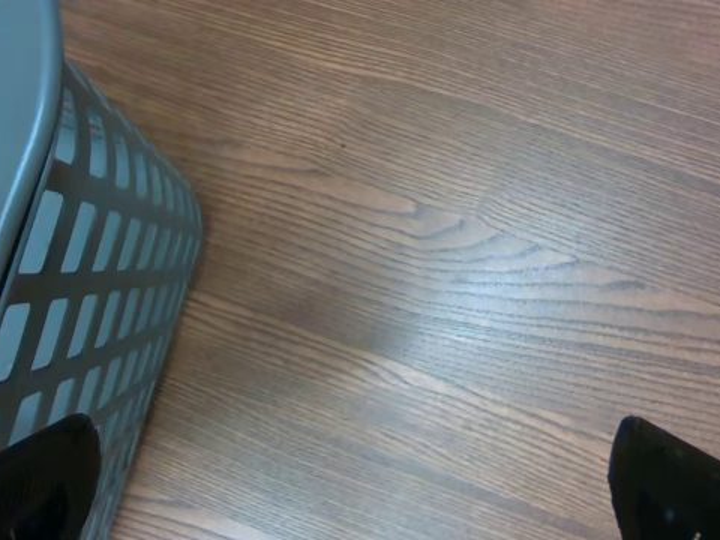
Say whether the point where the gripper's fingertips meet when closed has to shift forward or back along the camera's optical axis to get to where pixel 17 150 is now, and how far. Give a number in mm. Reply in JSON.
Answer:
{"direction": "forward", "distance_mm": 33}

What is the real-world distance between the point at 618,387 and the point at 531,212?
15.2 cm

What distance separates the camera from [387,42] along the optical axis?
39.1cm

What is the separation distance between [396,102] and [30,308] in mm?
305

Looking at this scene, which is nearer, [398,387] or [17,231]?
[17,231]

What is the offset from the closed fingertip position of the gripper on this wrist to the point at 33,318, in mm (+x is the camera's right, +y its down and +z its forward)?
(-110, -17, 70)

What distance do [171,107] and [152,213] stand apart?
7.38 inches

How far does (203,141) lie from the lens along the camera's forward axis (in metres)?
0.391

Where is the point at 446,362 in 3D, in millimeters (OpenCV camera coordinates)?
(67, 72, 383)

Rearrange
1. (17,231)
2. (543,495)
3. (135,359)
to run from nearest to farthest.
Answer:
(17,231) < (135,359) < (543,495)

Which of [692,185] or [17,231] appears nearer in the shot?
[17,231]

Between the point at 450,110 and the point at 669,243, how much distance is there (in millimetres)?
200

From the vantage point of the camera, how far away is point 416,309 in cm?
38.4

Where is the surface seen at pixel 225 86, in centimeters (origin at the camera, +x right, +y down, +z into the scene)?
(-10.9, -14.9, 39.2)

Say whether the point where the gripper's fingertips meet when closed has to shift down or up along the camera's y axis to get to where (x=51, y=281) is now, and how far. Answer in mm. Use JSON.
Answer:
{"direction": "up", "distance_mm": 30}

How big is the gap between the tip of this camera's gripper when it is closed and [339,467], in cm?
31.1

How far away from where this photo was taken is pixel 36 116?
128 mm

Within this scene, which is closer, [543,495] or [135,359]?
[135,359]

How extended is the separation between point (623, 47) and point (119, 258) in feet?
1.309

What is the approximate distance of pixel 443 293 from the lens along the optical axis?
1.261 feet

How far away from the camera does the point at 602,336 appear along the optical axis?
1.251 ft

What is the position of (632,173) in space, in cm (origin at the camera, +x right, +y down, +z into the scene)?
(21.3, -7.6, 38.5)

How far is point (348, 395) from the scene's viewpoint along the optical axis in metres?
0.383

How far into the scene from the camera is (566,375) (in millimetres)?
381

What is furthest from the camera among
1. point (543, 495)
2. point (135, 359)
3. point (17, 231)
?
point (543, 495)

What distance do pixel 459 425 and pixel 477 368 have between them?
0.153ft

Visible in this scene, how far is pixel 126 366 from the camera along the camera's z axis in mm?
273
